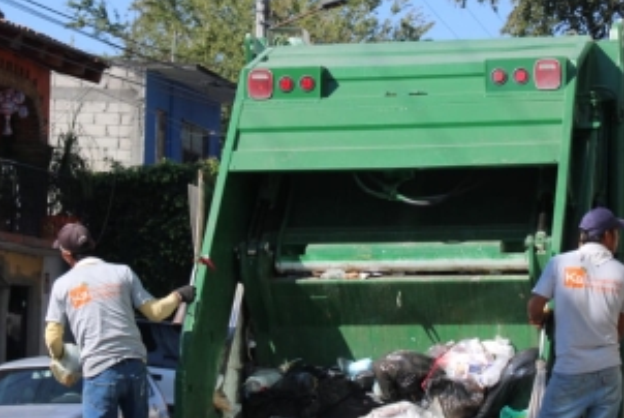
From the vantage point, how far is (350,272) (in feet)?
30.5

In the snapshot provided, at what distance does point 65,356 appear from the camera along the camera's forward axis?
27.7ft

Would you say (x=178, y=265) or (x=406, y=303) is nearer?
(x=406, y=303)

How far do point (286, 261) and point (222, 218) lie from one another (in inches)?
20.4

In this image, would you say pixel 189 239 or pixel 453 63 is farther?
pixel 189 239

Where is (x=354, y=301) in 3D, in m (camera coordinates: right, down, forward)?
(0.24, 0.51, 9.44)

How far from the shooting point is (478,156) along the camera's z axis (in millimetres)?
8655

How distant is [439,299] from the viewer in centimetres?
932

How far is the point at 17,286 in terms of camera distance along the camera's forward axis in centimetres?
2642

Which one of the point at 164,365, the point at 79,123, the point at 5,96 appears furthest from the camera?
the point at 79,123

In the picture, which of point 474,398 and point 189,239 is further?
point 189,239

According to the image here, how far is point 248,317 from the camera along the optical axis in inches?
372

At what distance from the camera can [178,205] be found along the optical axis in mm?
28619

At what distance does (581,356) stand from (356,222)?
1785mm

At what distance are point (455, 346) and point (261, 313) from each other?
1169 mm

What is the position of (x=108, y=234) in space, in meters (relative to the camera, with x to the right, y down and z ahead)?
(-3.48, 0.44, 28.85)

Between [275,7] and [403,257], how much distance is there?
42704mm

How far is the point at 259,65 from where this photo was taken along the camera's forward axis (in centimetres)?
930

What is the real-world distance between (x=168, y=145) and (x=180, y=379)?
2562 centimetres

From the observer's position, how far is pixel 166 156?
3364 cm

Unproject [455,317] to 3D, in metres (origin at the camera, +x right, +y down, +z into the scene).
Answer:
(0.79, 0.60, 9.33)

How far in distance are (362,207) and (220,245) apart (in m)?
0.93

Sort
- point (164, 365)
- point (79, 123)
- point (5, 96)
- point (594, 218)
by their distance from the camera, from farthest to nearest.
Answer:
point (79, 123) → point (5, 96) → point (164, 365) → point (594, 218)
